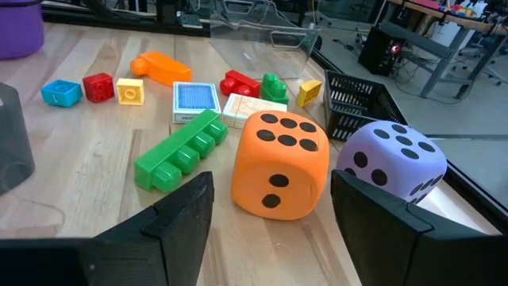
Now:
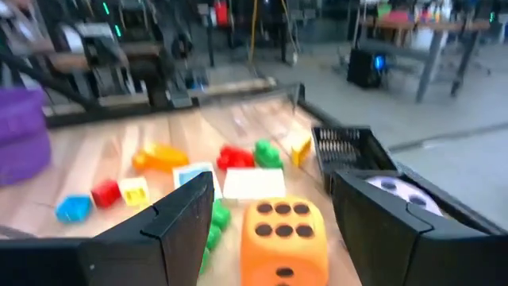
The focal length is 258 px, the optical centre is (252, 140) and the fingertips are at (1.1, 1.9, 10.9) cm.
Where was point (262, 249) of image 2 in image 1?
[262, 150]
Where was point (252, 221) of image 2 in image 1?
[255, 125]
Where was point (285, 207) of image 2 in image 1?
[290, 122]
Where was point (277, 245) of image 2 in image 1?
[278, 150]
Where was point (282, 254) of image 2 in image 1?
[282, 158]
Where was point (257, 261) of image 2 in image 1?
[254, 162]
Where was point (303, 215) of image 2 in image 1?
[308, 131]
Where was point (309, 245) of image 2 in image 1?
[311, 157]
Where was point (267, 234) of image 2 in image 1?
[269, 140]
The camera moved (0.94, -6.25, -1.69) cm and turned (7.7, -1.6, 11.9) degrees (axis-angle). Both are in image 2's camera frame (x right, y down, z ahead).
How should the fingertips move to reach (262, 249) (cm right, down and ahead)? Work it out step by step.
In image 1: (262, 150)
Lens distortion: small
Without the rotation = (262, 150) rotated by (-7.7, 1.6, -11.9) degrees = (275, 182)
Parallax in y = 182 − 249 = -67 px
Pixels from centre = 182 − 140 = 42 px
Depth = (focal length × move down − pixels from centre × move ahead) ÷ parallax = (258 × (-6.25) − 42 × (-1.69)) ÷ (-67) = (-1612.5 − (-70.98)) ÷ (-67) = -1541.52 ÷ (-67) = 23.0 cm
Right of the camera = (x − centre x) × depth ÷ focal length = (262 − 252) × 23.0 ÷ 258 = 0.9 cm
Down from the camera = (y − centre y) × depth ÷ focal length = (249 − 140) × 23.0 ÷ 258 = 9.7 cm
Offset = (right, down, depth) − fingertips = (0.9, 9.7, 23.0) − (1.1, 1.9, 10.9) = (-0.2, 7.8, 12.1) cm
Would closing now pinch that exact spot? no
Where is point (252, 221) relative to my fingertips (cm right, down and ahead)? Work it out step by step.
In image 1: (255, 125)
Lens distortion: small
Without the rotation = (255, 125) rotated by (-7.7, 1.6, -11.9) degrees = (263, 158)
Parallax in y = 158 − 221 = -63 px
Pixels from centre = 158 − 140 = 18 px
Depth = (focal length × move down − pixels from centre × move ahead) ÷ parallax = (258 × (-6.25) − 18 × (-1.69)) ÷ (-63) = (-1612.5 − (-30.42)) ÷ (-63) = -1582.08 ÷ (-63) = 25.1 cm
Right of the camera = (x − centre x) × depth ÷ focal length = (252 − 252) × 25.1 ÷ 258 = 0.0 cm
Down from the camera = (y − centre y) × depth ÷ focal length = (221 − 140) × 25.1 ÷ 258 = 7.9 cm
Offset = (right, down, depth) − fingertips = (0.0, 7.9, 25.1) − (1.1, 1.9, 10.9) = (-1.1, 6.0, 14.2) cm
Would closing now pinch that exact spot? no
